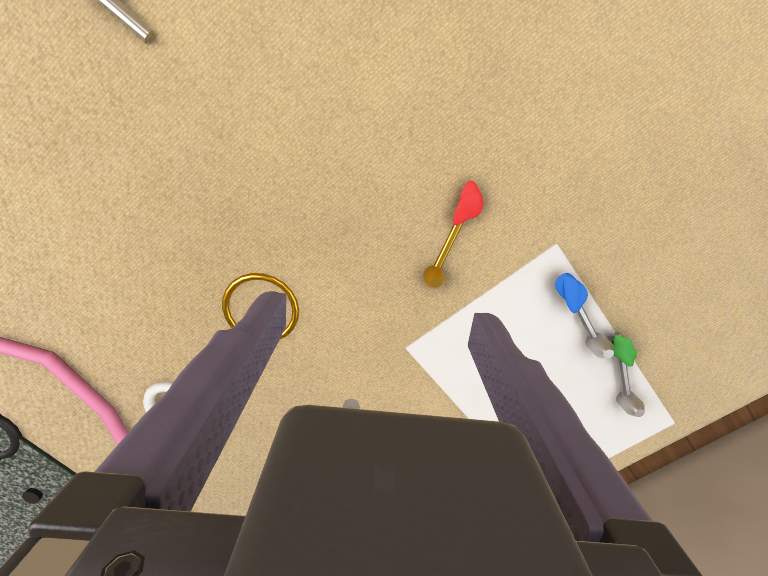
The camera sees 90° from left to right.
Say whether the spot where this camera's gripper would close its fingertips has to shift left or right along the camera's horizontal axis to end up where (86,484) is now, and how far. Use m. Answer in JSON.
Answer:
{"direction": "left", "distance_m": 0.050}

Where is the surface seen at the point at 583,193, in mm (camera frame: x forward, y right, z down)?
(343, 178, -84)

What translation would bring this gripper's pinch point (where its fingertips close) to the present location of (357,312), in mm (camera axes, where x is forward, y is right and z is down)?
(218, -25, 11)

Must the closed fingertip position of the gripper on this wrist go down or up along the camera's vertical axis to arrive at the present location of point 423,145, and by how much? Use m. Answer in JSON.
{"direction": "up", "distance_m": 0.136}

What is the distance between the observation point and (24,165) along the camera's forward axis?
13.15 inches

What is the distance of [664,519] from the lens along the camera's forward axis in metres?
1.29

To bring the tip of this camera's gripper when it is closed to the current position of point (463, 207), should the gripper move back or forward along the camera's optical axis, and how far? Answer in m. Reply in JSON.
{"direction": "forward", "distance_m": 0.167}

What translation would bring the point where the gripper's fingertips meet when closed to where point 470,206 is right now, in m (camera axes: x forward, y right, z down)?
(0.167, 0.078, -0.085)

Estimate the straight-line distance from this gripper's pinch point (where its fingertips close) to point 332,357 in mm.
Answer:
250

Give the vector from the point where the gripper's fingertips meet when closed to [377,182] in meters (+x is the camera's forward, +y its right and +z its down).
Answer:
(0.171, -0.004, -0.107)

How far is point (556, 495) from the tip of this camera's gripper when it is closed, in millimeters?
97

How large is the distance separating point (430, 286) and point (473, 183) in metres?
0.10

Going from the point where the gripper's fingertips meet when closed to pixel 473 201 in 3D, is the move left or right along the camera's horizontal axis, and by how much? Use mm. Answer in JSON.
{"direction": "right", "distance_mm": 80}

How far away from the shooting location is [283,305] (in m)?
0.16

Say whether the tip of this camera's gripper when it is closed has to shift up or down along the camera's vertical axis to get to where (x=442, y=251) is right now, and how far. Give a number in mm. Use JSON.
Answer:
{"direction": "up", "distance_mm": 48}

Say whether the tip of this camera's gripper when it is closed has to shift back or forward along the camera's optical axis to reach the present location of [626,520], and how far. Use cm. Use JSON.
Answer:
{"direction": "back", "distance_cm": 9.4}

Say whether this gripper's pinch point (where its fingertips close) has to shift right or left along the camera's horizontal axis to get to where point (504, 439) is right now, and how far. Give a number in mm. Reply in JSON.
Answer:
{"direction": "right", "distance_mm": 17}

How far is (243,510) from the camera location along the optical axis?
48.7 centimetres
